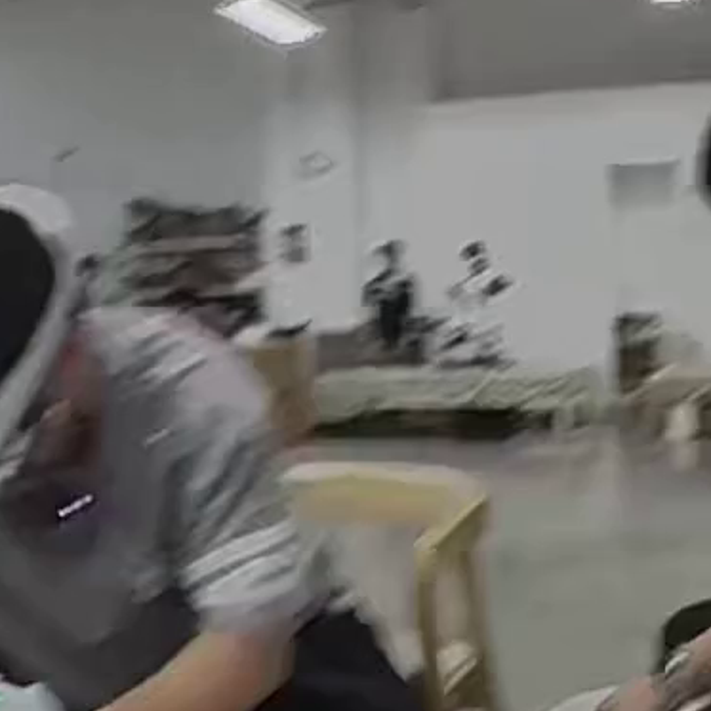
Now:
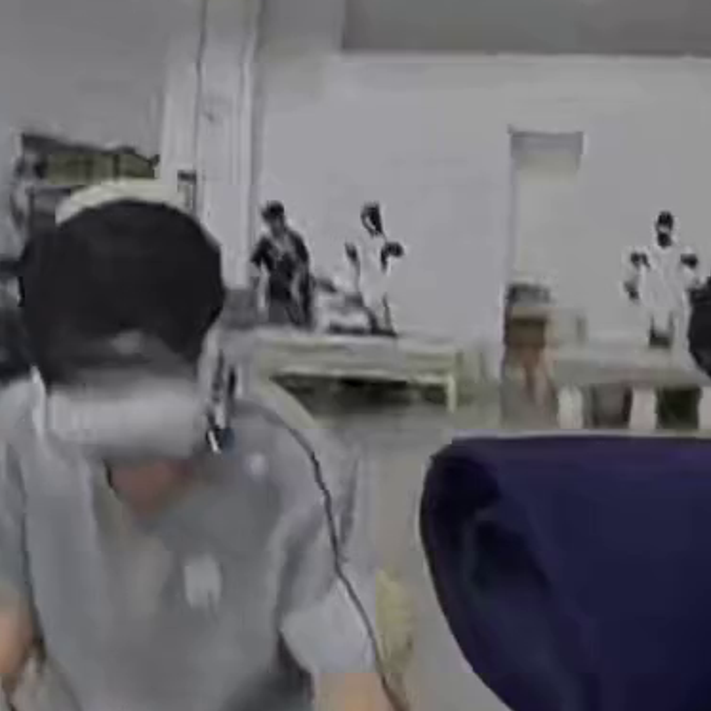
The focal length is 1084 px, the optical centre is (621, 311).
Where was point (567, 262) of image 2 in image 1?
[672, 287]
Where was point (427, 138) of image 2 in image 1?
[527, 177]
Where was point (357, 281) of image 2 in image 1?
[464, 316]
